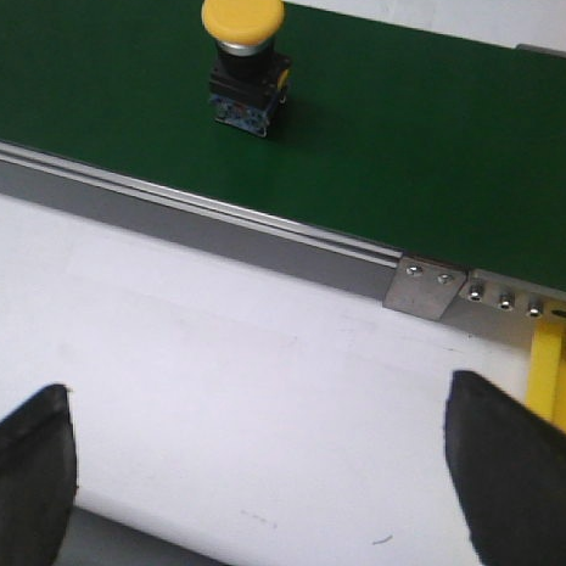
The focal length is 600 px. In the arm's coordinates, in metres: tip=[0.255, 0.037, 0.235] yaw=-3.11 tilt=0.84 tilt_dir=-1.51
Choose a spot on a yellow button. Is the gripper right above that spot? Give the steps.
Yellow button: pixel (242, 12)
Where the gripper would land: (282, 518)
Offset right in the image ≈ -0.011 m
Offset up in the image ≈ 0.203 m
Image right, in the arm's axes = (cos(yaw), sin(yaw)) = (cos(-3.11), sin(-3.11)) = (-1.000, -0.032)
Image up, in the arm's axes = (-sin(yaw), cos(yaw)) = (0.032, -1.000)
Move = offset right × image right + offset up × image up = -0.011 × (-1.000, -0.032) + 0.203 × (0.032, -1.000) = (0.017, -0.203) m
Target = tip + move = (0.255, 0.037) + (0.017, -0.203) = (0.272, -0.166) m
Distance to move = √(0.017² + (-0.203)²) = 0.204 m
Lined up (within 0.02 m)? 0.204 ≥ 0.02, so no
